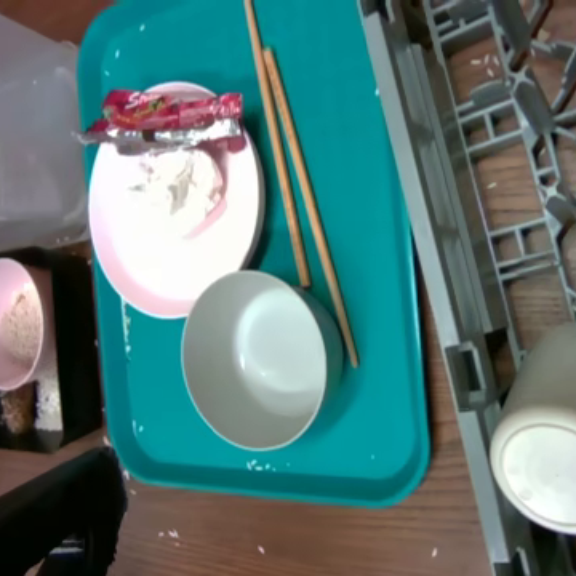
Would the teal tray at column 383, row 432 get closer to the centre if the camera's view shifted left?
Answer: no
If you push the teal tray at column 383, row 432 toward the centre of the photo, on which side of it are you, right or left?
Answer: right
